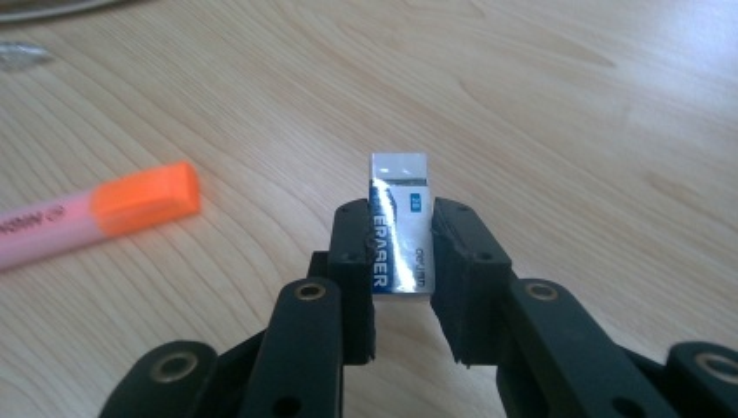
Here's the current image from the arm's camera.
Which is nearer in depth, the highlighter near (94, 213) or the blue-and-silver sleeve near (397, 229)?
The blue-and-silver sleeve is nearer the lens.
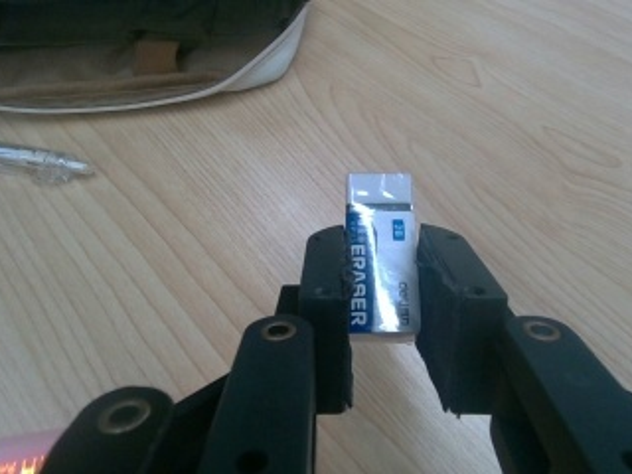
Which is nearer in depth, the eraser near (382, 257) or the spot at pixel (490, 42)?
The eraser near (382, 257) is nearer the lens.
